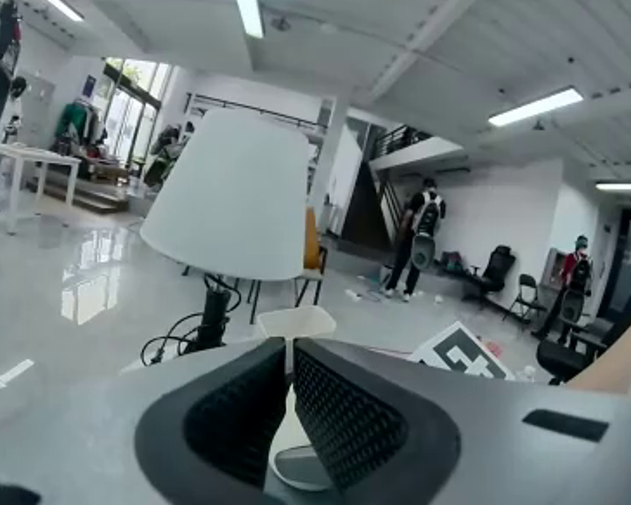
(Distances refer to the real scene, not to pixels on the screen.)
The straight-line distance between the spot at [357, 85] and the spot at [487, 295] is 14.2 ft.
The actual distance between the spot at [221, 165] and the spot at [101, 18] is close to 14.6 ft.
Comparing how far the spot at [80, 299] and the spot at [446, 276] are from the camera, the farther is the spot at [446, 276].
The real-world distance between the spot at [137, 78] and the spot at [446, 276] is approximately 24.4 ft.
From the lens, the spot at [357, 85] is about 11.4 ft away.
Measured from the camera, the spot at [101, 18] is 6.5 ft away.
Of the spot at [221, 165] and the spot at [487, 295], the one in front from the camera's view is the spot at [221, 165].
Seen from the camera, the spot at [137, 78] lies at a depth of 13.3 ft.
